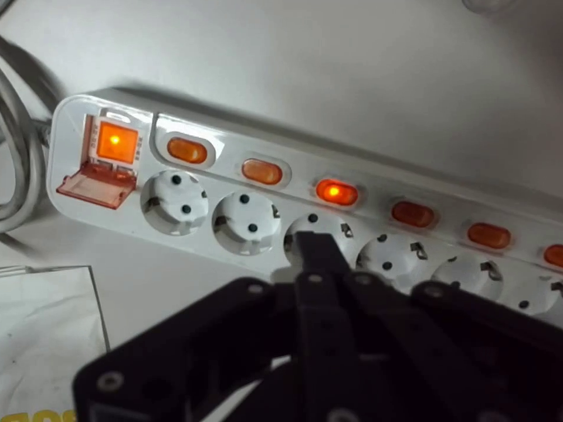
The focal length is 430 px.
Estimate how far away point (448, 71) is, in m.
0.24
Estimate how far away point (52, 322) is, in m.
0.32
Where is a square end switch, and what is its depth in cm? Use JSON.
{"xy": [117, 142], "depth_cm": 23.8}
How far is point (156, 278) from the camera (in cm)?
30.5
